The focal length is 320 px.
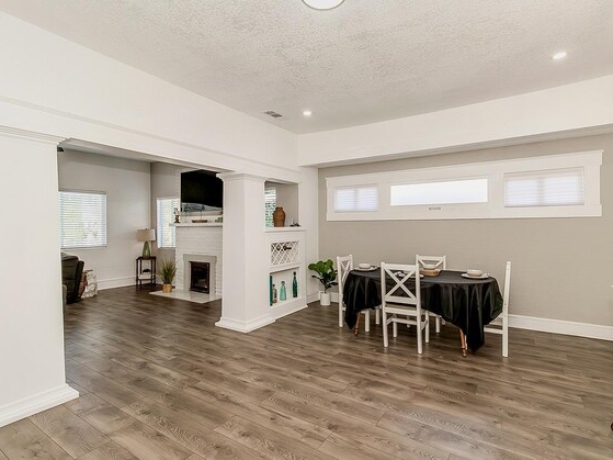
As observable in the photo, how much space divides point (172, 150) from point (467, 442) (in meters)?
3.55

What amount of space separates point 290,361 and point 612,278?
3.76 metres

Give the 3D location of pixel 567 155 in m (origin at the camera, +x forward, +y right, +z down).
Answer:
(3.75, 3.13, -0.89)

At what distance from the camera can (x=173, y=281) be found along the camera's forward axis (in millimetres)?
7332

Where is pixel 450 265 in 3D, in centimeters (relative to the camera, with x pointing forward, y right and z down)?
(452, 205, 50)

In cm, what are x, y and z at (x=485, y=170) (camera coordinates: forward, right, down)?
(426, 241, -80)

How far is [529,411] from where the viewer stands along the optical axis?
2.28 metres

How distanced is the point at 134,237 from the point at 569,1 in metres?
8.41

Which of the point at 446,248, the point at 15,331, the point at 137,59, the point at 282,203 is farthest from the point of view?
the point at 282,203

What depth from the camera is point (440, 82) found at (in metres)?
3.35

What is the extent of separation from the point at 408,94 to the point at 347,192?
83.1 inches

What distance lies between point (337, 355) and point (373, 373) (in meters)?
0.54

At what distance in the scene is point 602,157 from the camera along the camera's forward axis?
11.8 feet

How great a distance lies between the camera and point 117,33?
260 cm

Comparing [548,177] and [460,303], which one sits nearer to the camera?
[460,303]

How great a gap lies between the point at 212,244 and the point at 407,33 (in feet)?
17.5

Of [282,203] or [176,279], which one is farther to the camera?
[176,279]

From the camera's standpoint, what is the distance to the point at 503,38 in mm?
2543

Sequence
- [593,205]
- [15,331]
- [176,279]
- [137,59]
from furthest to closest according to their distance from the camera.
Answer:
[176,279] > [593,205] > [137,59] > [15,331]

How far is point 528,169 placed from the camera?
398cm

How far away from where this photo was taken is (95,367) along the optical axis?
321 cm

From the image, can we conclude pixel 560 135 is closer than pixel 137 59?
No

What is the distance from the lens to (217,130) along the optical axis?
156 inches
